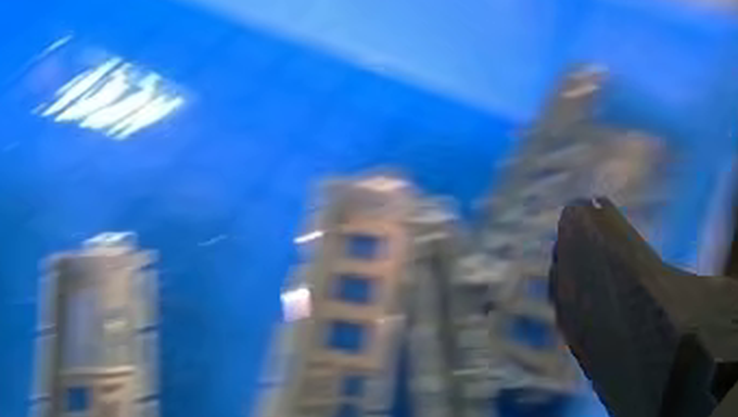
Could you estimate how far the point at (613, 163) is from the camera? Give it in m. 0.35
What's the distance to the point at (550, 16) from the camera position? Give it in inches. 15
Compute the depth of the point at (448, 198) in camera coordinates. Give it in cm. 37
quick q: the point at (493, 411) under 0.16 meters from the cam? no
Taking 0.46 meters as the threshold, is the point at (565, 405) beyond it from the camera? no
